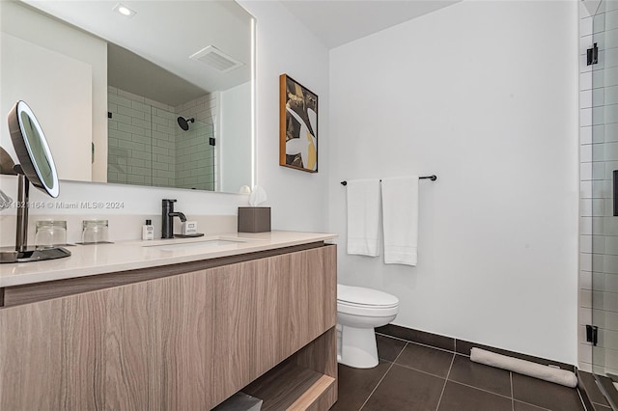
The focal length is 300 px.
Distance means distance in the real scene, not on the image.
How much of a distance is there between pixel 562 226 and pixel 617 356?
672mm

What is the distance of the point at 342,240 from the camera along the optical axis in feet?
8.18

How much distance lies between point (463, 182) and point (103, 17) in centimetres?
210

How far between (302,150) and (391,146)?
0.68 meters

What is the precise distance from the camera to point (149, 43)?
4.45 feet

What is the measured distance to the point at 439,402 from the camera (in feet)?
4.75

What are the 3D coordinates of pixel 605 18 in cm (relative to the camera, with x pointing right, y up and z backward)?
(142, 89, -143)

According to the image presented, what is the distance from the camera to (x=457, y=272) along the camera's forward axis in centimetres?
199

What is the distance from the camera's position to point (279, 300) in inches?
43.6

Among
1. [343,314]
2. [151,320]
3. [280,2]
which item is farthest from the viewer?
[280,2]

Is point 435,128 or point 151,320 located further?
point 435,128

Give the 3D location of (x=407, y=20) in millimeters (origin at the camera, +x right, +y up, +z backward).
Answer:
(739, 1380, -2225)

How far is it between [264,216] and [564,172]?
1.72 meters

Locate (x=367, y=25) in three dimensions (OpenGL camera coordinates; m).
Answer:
(0.45, 1.38, -2.29)

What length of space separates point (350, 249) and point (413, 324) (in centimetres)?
70

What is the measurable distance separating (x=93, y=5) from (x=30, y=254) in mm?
1017

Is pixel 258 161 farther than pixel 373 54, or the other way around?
pixel 373 54

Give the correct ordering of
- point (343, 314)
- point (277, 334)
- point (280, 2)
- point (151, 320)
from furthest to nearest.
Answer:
1. point (280, 2)
2. point (343, 314)
3. point (277, 334)
4. point (151, 320)

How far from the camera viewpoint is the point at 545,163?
1.75 m

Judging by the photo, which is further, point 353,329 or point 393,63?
point 393,63

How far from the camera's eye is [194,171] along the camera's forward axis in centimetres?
152

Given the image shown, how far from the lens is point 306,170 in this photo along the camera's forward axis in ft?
7.34

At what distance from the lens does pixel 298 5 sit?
2.08 metres
